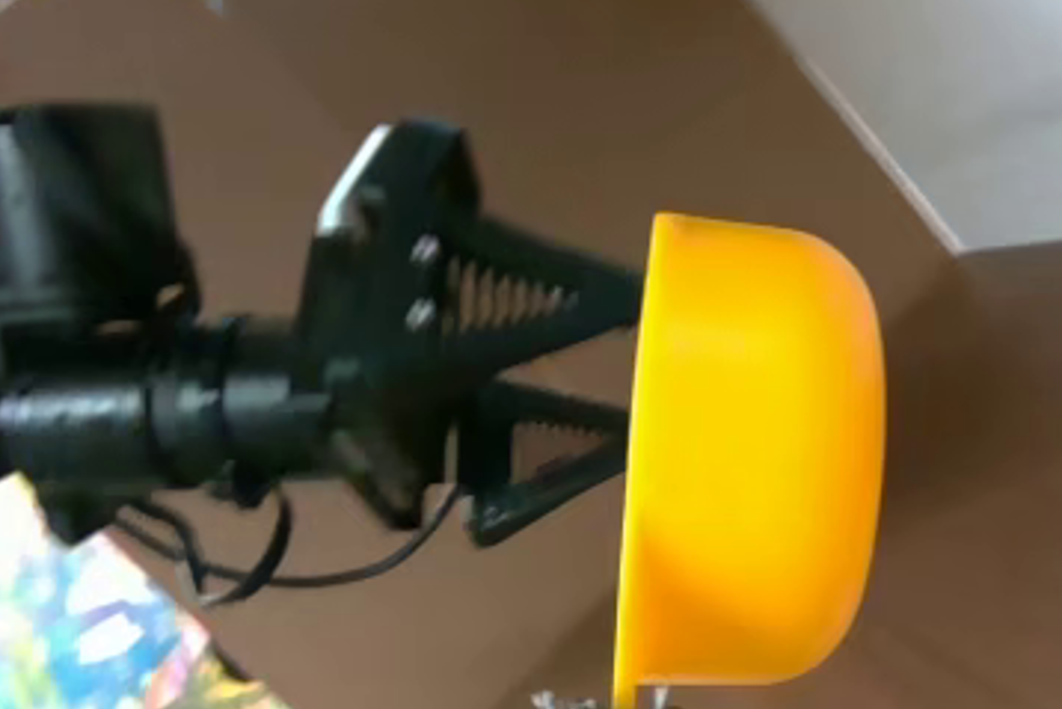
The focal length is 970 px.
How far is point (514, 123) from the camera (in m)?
0.937
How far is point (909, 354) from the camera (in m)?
0.908
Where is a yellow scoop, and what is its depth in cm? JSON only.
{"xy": [757, 404], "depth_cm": 10.5}
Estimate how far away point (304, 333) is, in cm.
27.4
